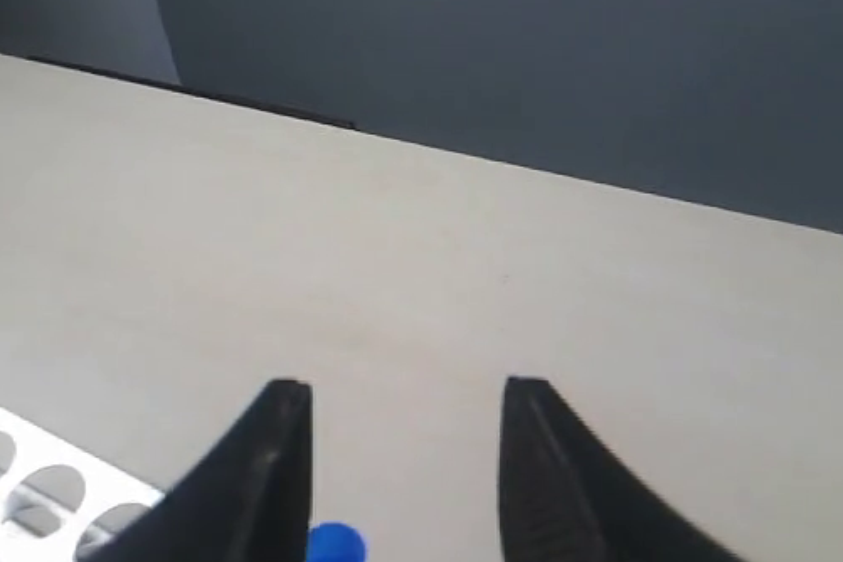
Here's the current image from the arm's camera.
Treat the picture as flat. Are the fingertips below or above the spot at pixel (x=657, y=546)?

Above

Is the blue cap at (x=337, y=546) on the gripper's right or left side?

Left

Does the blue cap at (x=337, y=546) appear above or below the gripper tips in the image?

Below

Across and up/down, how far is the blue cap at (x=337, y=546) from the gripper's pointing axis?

Left by 13 millimetres; down by 35 millimetres

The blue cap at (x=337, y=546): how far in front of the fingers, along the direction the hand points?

18 millimetres

